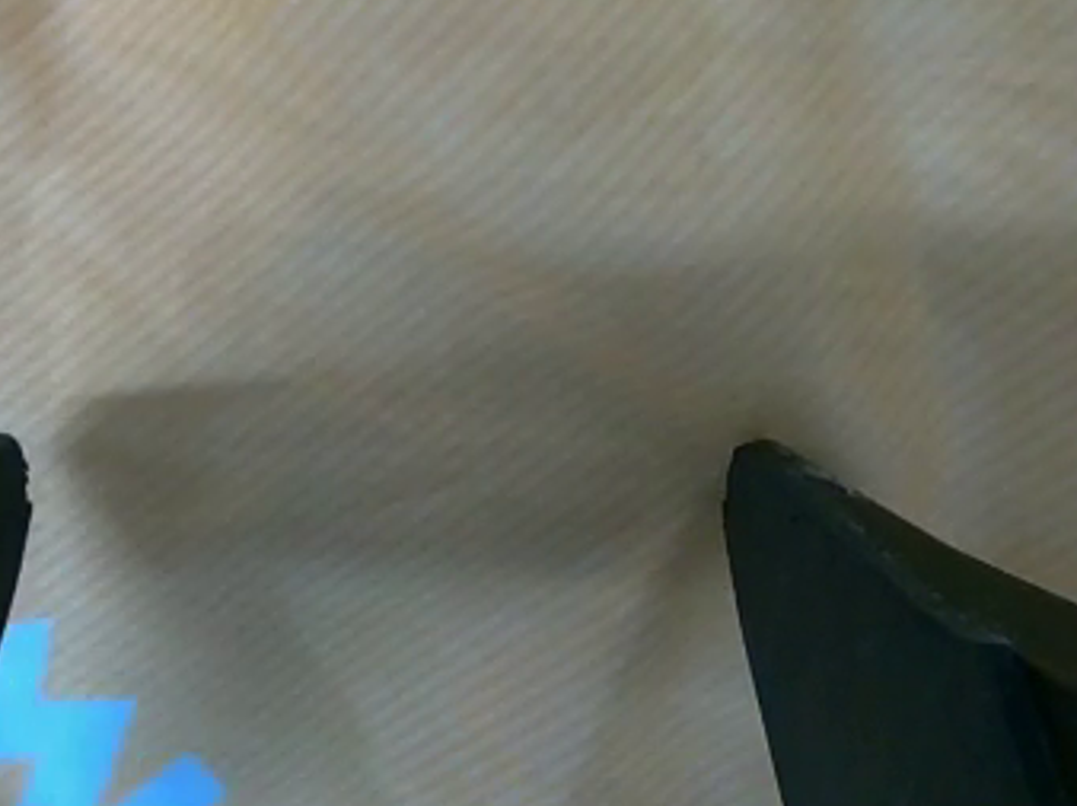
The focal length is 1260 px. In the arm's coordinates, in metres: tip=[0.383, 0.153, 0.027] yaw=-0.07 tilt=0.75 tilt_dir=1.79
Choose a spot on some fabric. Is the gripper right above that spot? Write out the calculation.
Fabric: at (387, 55)
Where the gripper would land: (384, 457)
Error right in the picture ≈ 0.002 m
Error up in the picture ≈ 0.048 m
Picture right, in the arm's axes = (cos(yaw), sin(yaw)) = (cos(-0.07), sin(-0.07)) = (0.998, -0.070)
Picture up, in the arm's axes = (-sin(yaw), cos(yaw)) = (0.070, 0.998)
Move = error right * picture right + error up * picture up = 0.002 * (0.998, -0.070) + 0.048 * (0.070, 0.998) = (0.005, 0.048) m
New position = tip + move = (0.383, 0.153) + (0.005, 0.048) = (0.388, 0.201) m
Length of the move = sqrt(0.005^2 + 0.048^2) = 0.048 m
Lined up (within 0.02 m)? 0.048 >= 0.02, so no
